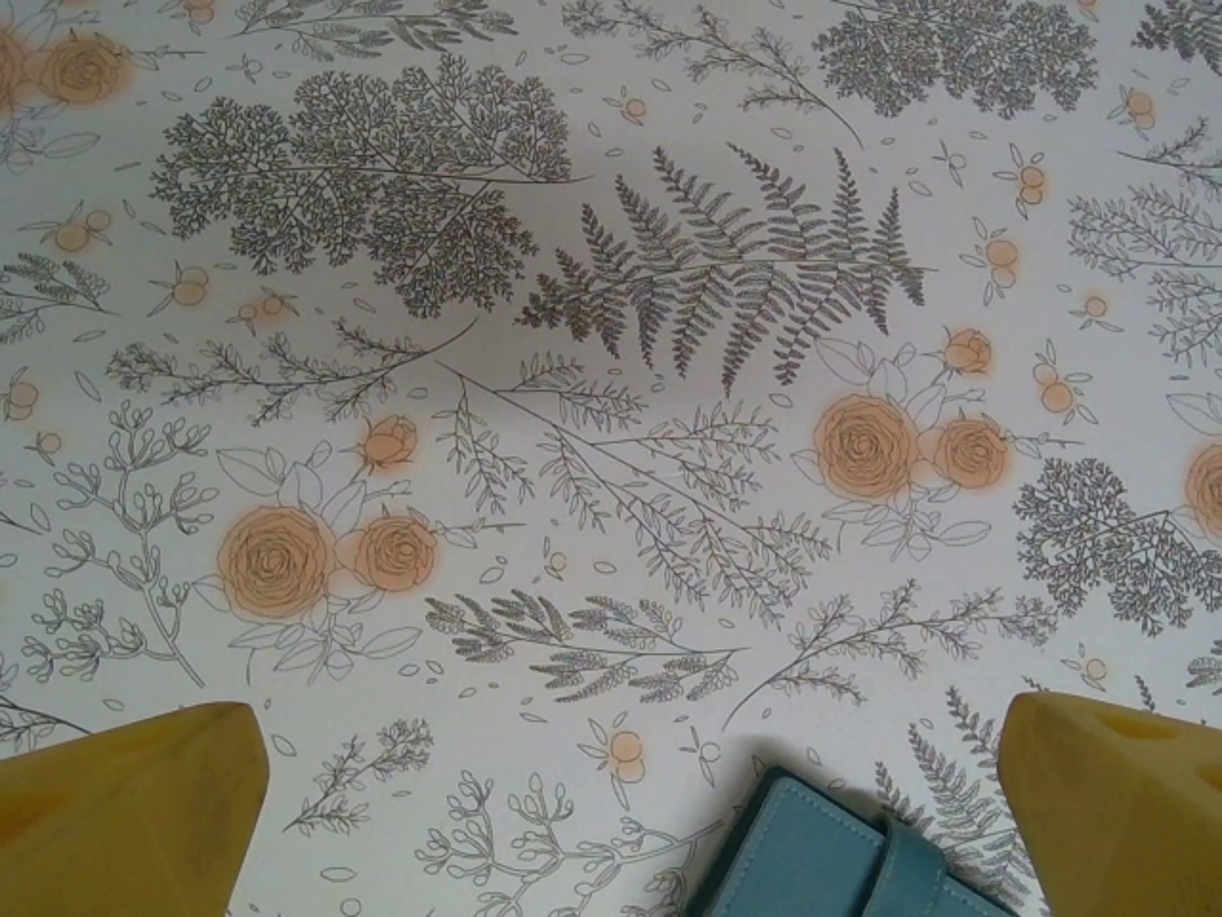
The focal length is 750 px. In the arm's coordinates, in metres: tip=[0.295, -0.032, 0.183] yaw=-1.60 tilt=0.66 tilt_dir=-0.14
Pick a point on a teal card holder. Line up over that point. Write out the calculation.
Teal card holder: pixel (799, 858)
Where the gripper would land: (586, 654)
Offset right in the picture ≈ 0.068 m
Offset up in the picture ≈ -0.063 m
Picture right, in the arm's axes = (cos(yaw), sin(yaw)) = (cos(-1.60), sin(-1.60)) = (-0.029, -1.000)
Picture up, in the arm's axes = (-sin(yaw), cos(yaw)) = (1.000, -0.029)
Move = offset right * picture right + offset up * picture up = 0.068 * (-0.029, -1.000) + (-0.063) * (1.000, -0.029) = (-0.065, -0.066) m
Target = tip + move = (0.295, -0.032) + (-0.065, -0.066) = (0.230, -0.098) m
Distance to move = sqrt((-0.065)^2 + (-0.066)^2) = 0.093 m
Lined up before moving (within 0.02 m)? 0.093 >= 0.02, so no
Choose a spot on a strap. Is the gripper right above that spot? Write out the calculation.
Strap: pixel (905, 889)
Where the gripper would land: (586, 654)
Offset right in the picture ≈ 0.100 m
Offset up in the picture ≈ -0.072 m
Picture right, in the arm's axes = (cos(yaw), sin(yaw)) = (cos(-1.60), sin(-1.60)) = (-0.029, -1.000)
Picture up, in the arm's axes = (-sin(yaw), cos(yaw)) = (1.000, -0.029)
Move = offset right * picture right + offset up * picture up = 0.100 * (-0.029, -1.000) + (-0.072) * (1.000, -0.029) = (-0.075, -0.098) m
Target = tip + move = (0.295, -0.032) + (-0.075, -0.098) = (0.220, -0.130) m
Distance to move = sqrt((-0.075)^2 + (-0.098)^2) = 0.123 m
Lined up (within 0.02 m)? 0.123 >= 0.02, so no
